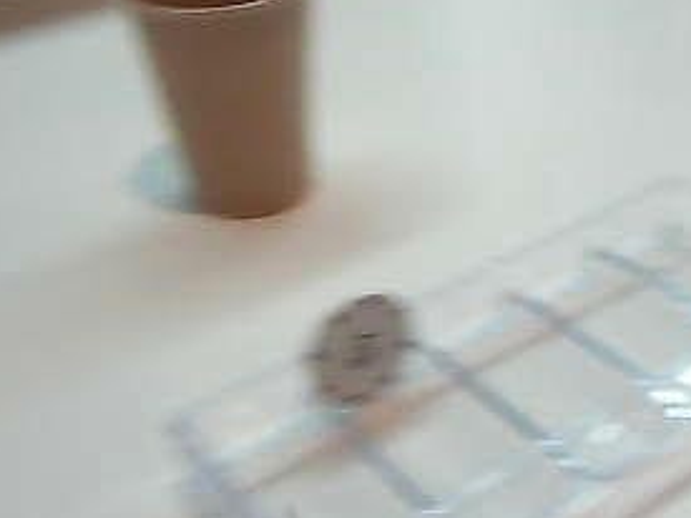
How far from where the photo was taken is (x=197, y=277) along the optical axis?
42.3cm

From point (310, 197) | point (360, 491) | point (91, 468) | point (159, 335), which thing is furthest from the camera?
point (310, 197)

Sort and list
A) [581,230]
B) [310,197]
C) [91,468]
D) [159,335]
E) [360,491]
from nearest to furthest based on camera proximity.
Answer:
[360,491], [91,468], [159,335], [581,230], [310,197]

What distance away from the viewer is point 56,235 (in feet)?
1.50

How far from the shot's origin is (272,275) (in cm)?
42.0

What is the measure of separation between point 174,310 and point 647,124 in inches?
8.87

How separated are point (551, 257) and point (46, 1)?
0.41 m

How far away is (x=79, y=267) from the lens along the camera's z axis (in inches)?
17.17

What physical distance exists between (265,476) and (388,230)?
13.5 cm

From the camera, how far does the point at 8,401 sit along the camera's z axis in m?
0.38

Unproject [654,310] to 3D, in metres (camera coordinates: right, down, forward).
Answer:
(0.104, 0.017, 0.382)

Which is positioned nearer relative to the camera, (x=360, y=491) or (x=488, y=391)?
(x=360, y=491)

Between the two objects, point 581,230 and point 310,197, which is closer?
point 581,230

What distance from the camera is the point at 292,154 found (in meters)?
0.44

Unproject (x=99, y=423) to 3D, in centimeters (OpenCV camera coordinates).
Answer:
(-7.5, 5.0, 36.2)

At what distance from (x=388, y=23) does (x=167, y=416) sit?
1.049 ft

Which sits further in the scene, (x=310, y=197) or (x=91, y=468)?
(x=310, y=197)

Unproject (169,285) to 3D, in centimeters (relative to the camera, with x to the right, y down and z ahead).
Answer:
(-6.4, 0.9, 42.1)

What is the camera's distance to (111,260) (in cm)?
43.9

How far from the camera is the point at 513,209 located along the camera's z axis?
44.5 centimetres

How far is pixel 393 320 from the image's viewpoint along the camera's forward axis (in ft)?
1.14

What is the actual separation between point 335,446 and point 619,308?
11.1 cm

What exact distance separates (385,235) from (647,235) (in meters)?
0.10
